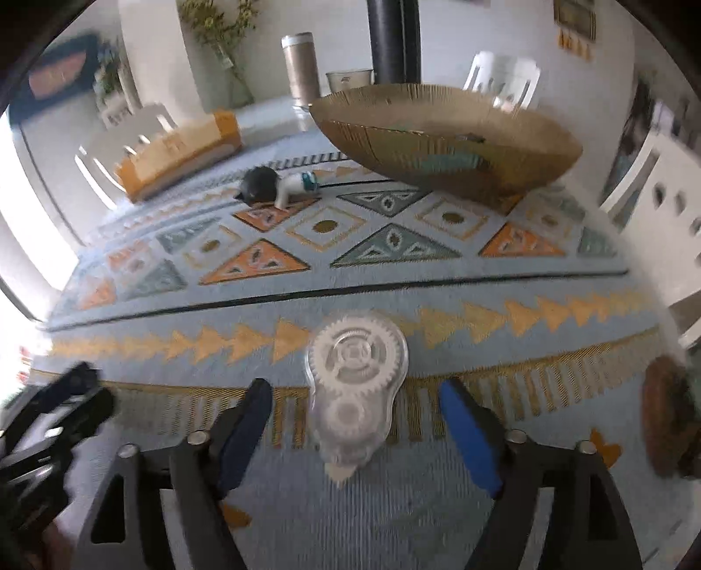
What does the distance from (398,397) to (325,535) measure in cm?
7.3

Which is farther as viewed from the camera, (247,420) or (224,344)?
(224,344)

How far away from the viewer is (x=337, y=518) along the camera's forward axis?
0.295 feet

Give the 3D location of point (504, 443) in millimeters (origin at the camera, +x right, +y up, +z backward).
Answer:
(46, -41, -66)

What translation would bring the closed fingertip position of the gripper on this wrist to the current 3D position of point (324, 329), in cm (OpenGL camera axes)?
(-1.5, 2.8, 0.0)

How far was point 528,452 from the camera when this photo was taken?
0.196 feet

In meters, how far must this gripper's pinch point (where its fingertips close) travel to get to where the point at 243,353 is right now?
0.064

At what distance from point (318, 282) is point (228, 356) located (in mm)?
70

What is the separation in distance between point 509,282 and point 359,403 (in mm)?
121

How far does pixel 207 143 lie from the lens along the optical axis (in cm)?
28.6

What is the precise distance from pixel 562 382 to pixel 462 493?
80 mm

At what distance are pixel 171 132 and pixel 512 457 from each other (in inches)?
18.54

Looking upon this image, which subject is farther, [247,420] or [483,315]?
[483,315]

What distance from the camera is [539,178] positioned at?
13.8cm

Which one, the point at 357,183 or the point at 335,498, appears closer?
the point at 335,498

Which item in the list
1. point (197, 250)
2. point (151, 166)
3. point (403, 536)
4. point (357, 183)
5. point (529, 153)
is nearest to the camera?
point (403, 536)

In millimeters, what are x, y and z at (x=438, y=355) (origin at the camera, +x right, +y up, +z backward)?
(43, -22, -130)

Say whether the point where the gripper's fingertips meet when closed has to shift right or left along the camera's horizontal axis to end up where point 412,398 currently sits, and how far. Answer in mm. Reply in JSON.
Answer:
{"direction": "right", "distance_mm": 27}

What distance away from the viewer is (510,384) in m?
0.116

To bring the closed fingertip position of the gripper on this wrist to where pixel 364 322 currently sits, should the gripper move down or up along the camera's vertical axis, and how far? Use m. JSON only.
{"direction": "up", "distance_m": 0.031}

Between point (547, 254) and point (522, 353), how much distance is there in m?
0.096

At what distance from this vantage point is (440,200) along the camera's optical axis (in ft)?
0.678

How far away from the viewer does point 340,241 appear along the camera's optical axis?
185 millimetres

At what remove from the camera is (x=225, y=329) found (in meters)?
0.151

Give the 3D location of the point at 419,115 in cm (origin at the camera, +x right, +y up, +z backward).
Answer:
(8.9, 26.2, -28.5)

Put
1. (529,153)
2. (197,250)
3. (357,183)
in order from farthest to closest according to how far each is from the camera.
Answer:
(357,183)
(197,250)
(529,153)

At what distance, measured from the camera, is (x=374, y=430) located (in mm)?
105
